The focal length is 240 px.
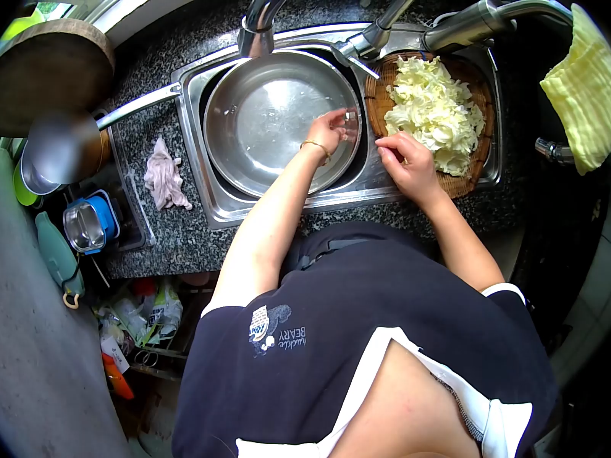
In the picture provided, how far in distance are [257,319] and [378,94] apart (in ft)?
1.38

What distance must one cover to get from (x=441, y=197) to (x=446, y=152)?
154 millimetres

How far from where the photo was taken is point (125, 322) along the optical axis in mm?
855

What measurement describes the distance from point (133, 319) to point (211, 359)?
3.674ft

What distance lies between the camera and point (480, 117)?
0.36m

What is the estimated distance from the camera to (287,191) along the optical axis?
13.74 inches

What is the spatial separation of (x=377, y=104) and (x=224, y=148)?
0.34 m

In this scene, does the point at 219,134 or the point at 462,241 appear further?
the point at 219,134

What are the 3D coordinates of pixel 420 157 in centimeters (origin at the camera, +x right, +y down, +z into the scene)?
(15.1, -9.6, 27.4)

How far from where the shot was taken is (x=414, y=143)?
0.28 meters

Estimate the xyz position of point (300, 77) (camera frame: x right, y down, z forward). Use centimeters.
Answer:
(-1.0, -31.3, 41.1)

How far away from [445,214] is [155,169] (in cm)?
54.8

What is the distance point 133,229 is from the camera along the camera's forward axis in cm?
51.2

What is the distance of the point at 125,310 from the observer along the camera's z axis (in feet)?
2.85

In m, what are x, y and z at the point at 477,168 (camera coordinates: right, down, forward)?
(0.372, -0.136, 0.400)

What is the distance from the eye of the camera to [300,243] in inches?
17.15

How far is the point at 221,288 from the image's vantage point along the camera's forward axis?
0.924ft

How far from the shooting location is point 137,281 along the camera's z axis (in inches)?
40.19

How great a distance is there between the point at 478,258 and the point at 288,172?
13.18 inches
